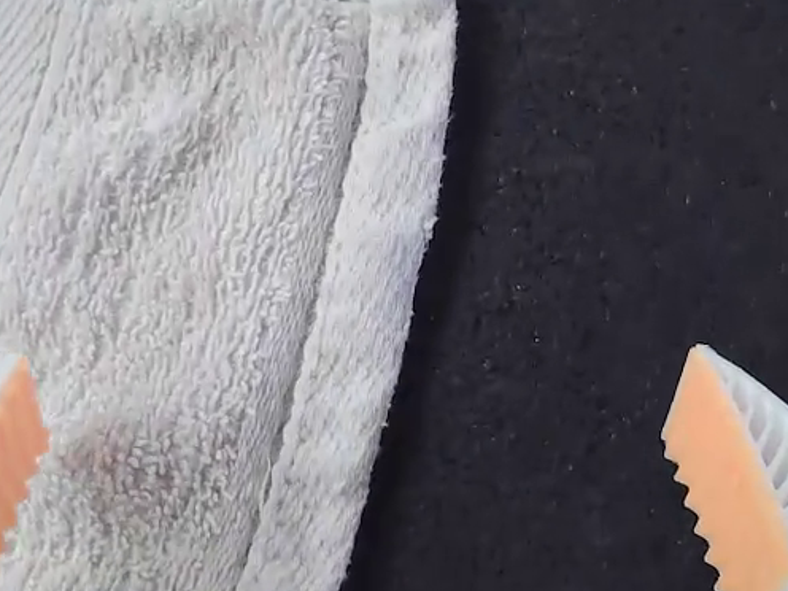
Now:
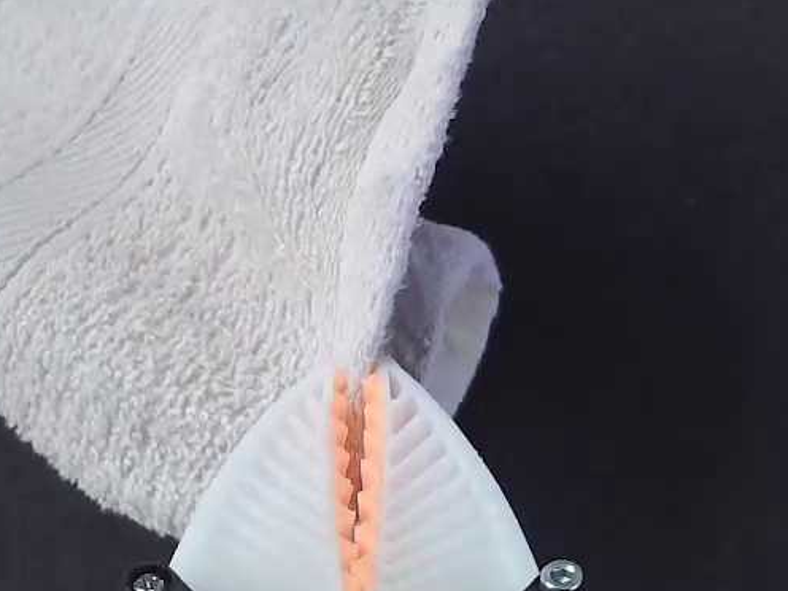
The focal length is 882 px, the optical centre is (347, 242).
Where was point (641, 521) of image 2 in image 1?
out of view
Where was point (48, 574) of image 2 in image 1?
out of view
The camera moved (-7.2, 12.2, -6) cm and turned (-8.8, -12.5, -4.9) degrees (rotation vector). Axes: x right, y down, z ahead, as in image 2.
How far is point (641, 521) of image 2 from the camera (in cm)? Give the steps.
In image 1: out of view, so can't triangulate
Depth ≈ 16.8 cm
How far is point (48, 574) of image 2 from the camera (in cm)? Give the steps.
In image 1: out of view, so can't triangulate
Depth ≈ 21.7 cm
